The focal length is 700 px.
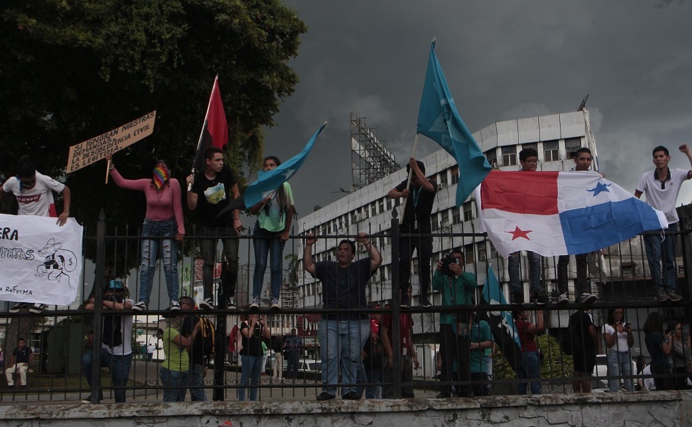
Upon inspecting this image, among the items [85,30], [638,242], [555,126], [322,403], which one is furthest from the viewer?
[555,126]

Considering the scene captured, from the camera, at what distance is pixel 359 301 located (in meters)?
7.87

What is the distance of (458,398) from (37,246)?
5.06 m

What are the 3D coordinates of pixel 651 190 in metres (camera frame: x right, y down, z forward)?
(3.94, -0.29, 8.94)

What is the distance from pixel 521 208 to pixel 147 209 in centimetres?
460

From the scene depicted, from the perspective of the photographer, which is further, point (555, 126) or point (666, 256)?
point (555, 126)

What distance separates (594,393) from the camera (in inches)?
305

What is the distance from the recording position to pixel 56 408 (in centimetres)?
723

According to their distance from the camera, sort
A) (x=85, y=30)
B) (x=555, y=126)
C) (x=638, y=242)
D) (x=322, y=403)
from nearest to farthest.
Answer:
(x=322, y=403)
(x=638, y=242)
(x=85, y=30)
(x=555, y=126)

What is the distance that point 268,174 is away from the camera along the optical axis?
8265mm

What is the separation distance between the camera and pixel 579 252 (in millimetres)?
8261

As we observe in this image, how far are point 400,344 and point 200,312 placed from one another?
2.22 metres

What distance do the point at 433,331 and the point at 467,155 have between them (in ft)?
6.83

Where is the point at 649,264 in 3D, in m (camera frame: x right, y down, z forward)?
(3.71, 0.62, 8.46)

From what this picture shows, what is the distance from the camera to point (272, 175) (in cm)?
823

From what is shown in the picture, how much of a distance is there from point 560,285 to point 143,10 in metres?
11.7

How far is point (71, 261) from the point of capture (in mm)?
8104

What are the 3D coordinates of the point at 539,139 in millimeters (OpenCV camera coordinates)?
(13604, -5235, 48859)

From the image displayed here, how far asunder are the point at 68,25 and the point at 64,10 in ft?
1.07

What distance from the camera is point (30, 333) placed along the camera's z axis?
8.45m

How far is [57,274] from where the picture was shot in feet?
26.3

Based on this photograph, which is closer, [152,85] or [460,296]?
[460,296]

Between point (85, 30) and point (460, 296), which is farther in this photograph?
point (85, 30)
